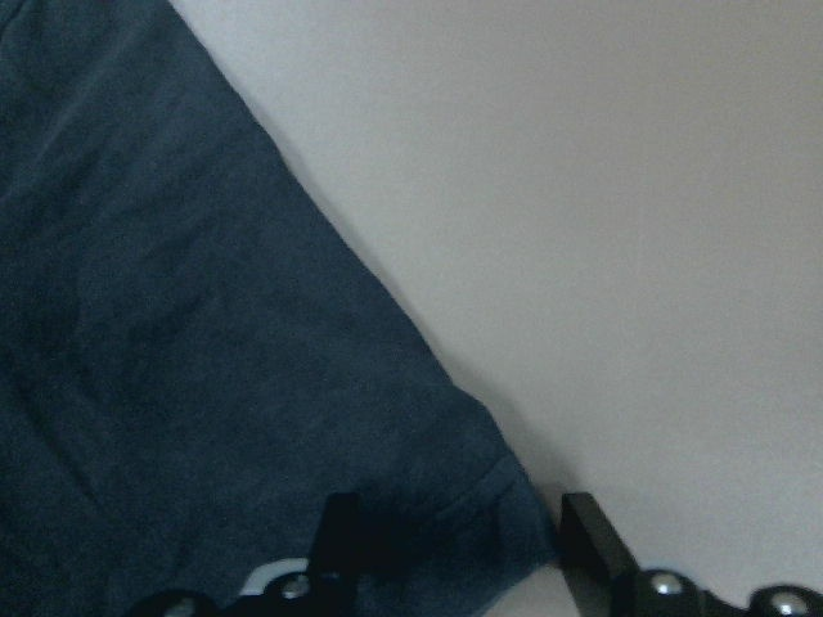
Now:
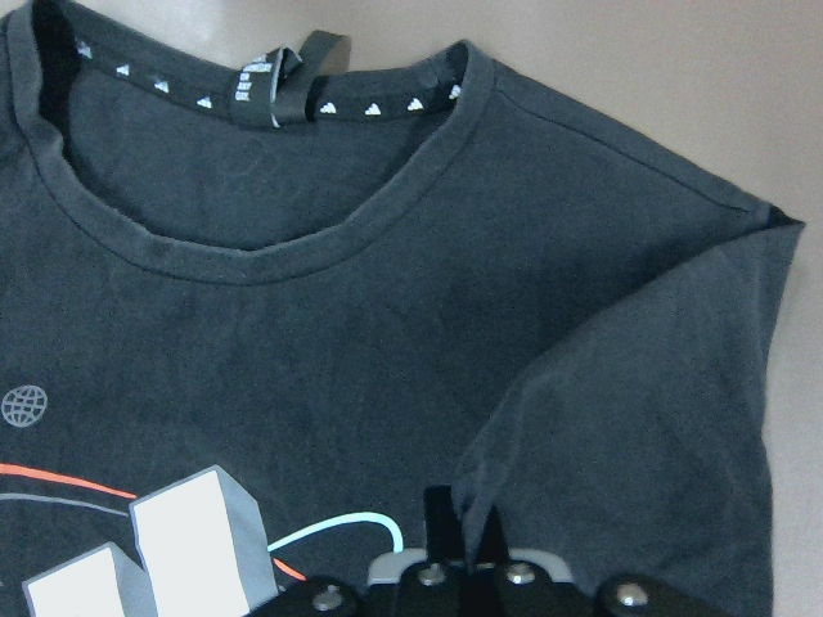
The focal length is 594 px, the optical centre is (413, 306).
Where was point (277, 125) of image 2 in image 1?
out of view
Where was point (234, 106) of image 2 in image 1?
out of view
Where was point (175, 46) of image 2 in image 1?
out of view
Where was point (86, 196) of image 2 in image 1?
out of view
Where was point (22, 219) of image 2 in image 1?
out of view
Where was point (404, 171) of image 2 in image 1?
out of view
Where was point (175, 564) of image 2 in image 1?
out of view
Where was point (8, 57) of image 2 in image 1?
out of view
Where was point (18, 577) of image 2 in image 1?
out of view
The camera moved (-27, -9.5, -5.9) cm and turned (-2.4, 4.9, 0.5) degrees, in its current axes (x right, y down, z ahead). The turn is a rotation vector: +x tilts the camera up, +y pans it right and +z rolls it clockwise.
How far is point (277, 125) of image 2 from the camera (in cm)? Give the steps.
Match in image 1: out of view, so can't triangulate
Depth ≈ 24.7 cm
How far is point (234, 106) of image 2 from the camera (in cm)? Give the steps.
Match in image 1: out of view, so can't triangulate
Depth ≈ 24.6 cm
